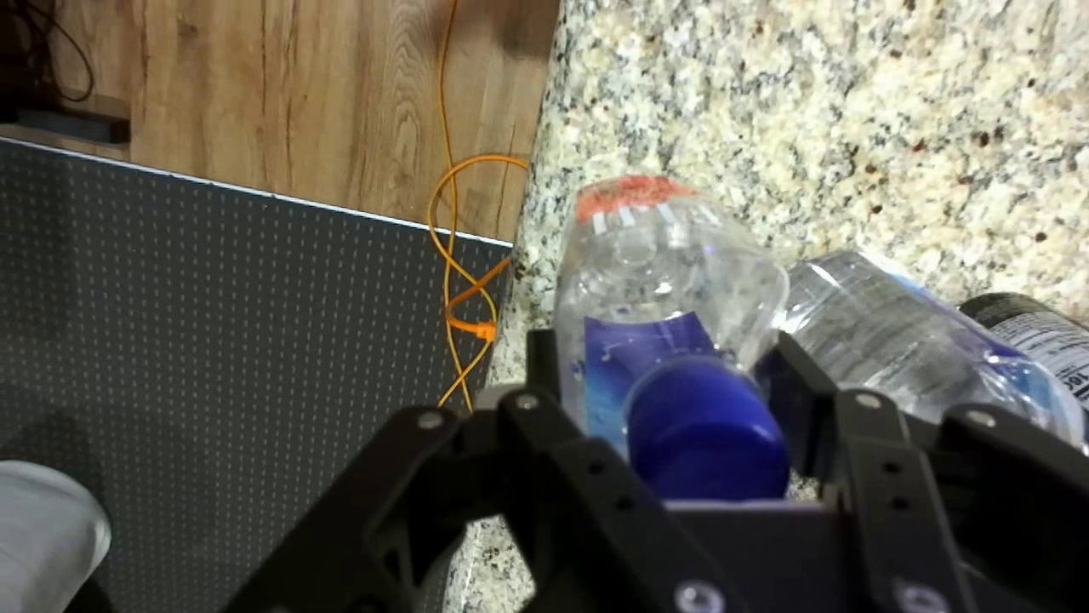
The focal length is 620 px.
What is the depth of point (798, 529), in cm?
9.3
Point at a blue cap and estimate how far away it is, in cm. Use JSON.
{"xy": [709, 454], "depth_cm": 11.9}
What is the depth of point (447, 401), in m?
1.313
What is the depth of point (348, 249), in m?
1.197
